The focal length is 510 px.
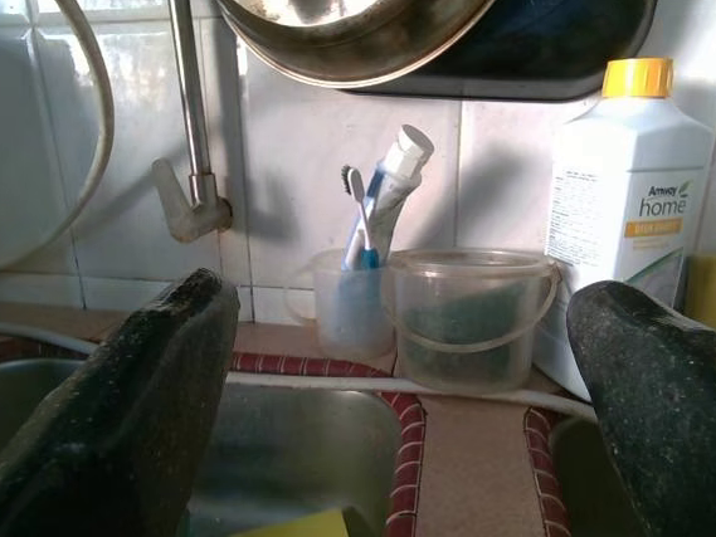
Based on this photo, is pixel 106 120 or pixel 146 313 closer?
pixel 146 313

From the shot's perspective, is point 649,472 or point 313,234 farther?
point 313,234

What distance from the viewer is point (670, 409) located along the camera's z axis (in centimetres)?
6.8

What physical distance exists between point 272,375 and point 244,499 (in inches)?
4.88

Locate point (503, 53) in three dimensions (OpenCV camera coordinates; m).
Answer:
(0.101, -0.149, 0.349)

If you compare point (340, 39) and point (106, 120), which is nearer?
point (340, 39)

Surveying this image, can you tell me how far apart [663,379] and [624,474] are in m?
0.019

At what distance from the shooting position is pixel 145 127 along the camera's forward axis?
1.521ft

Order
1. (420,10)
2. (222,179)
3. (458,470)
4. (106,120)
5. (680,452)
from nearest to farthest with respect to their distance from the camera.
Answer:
(680,452)
(458,470)
(420,10)
(106,120)
(222,179)

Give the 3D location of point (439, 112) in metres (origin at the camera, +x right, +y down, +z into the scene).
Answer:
(0.067, -0.127, 0.413)

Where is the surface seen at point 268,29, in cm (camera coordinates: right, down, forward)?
(-6.3, -16.8, 35.6)

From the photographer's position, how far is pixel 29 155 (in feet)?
1.622

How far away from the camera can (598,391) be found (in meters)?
0.087

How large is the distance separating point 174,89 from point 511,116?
0.291 metres

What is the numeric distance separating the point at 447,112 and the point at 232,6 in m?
0.181

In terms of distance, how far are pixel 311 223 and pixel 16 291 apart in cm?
33.8

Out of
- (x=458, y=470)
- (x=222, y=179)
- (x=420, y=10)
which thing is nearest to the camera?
(x=458, y=470)

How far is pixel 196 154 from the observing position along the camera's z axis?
16.82 inches

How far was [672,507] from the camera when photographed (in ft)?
0.221

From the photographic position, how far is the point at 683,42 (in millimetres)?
368

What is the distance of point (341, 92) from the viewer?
42.2cm

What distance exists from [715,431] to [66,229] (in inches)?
21.40

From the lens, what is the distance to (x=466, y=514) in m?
0.257
